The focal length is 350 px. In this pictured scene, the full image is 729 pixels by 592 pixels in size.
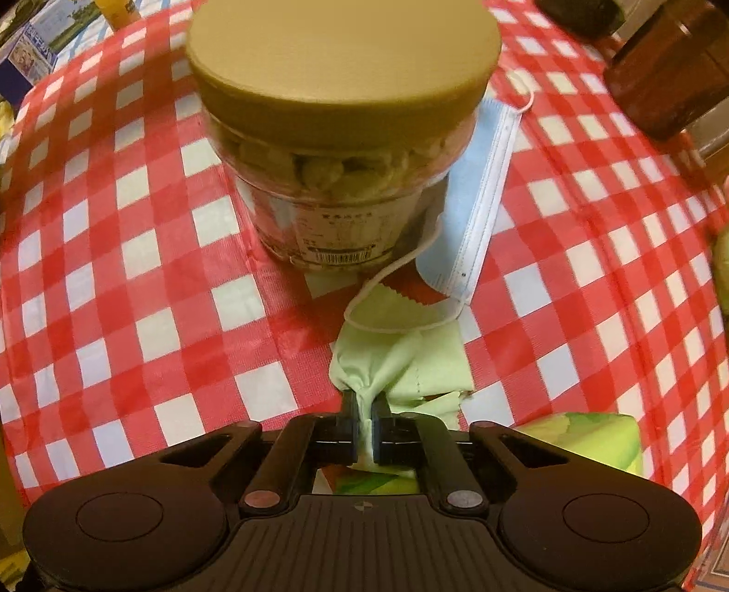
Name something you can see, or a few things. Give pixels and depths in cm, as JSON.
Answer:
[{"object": "gold lid", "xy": [340, 57], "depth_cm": 6.2}, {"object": "face mask", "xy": [475, 195], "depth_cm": 20.8}, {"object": "jar", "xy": [335, 195], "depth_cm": 10.1}, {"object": "pale green cloth", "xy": [400, 362], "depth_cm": 17.2}]

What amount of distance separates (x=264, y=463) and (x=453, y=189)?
0.190 m

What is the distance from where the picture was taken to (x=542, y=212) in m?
0.210

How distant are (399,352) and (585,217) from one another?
17.3cm

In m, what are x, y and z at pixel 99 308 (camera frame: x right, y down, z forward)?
(-0.168, 0.005, 0.172)

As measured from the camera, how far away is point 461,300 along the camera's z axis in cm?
18.9

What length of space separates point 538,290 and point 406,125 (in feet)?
0.527

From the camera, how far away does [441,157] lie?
0.101m

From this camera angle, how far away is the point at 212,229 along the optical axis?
0.190 meters

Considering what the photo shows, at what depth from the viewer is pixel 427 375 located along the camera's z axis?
173 millimetres

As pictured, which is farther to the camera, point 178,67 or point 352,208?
point 178,67

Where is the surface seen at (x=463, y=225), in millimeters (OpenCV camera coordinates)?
(60, -43, 201)

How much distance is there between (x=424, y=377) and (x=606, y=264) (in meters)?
0.162

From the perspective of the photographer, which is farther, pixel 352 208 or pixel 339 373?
pixel 339 373

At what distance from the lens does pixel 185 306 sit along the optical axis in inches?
7.00

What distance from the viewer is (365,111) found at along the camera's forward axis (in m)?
0.066

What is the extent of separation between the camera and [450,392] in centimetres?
17.3

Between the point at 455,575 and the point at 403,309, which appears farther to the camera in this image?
the point at 403,309
